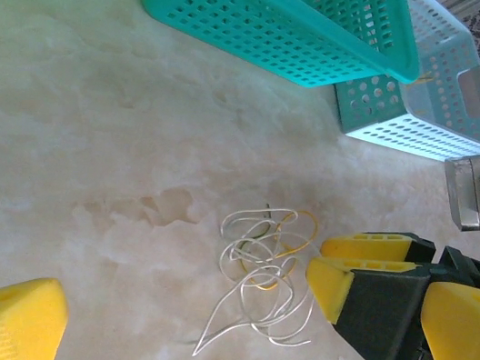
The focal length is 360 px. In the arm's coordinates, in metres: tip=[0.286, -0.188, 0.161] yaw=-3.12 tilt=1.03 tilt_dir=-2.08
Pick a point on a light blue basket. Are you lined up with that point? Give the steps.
Light blue basket: pixel (409, 120)
Going straight down, the gripper lands at: (75, 302)
Error right in the image ≈ 0.266 m
Error up in the image ≈ 0.173 m
Image right, in the arm's axes = (cos(yaw), sin(yaw)) = (cos(-3.12), sin(-3.12)) = (-1.000, -0.022)
Image up, in the arm's axes = (-sin(yaw), cos(yaw)) = (0.022, -1.000)
Move = error right · image right + error up · image up = 0.266 · (-1.000, -0.022) + 0.173 · (0.022, -1.000) = (-0.262, -0.179) m
New position = tip + move = (0.286, -0.188) + (-0.262, -0.179) = (0.024, -0.367) m
Length of the move = √((-0.262)² + (-0.179)²) = 0.317 m
Lined up (within 0.02 m)? 0.317 ≥ 0.02, so no
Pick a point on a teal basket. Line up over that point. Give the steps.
Teal basket: pixel (316, 15)
Going straight down, the gripper lands at: (75, 302)
Error right in the image ≈ 0.089 m
Error up in the image ≈ 0.177 m
Image right, in the arm's axes = (cos(yaw), sin(yaw)) = (cos(-3.12), sin(-3.12)) = (-1.000, -0.022)
Image up, in the arm's axes = (-sin(yaw), cos(yaw)) = (0.022, -1.000)
Move = error right · image right + error up · image up = 0.089 · (-1.000, -0.022) + 0.177 · (0.022, -1.000) = (-0.085, -0.179) m
New position = tip + move = (0.286, -0.188) + (-0.085, -0.179) = (0.201, -0.367) m
Length of the move = √((-0.085)² + (-0.179)²) = 0.198 m
Lined up before the move (within 0.02 m)? 0.198 ≥ 0.02, so no
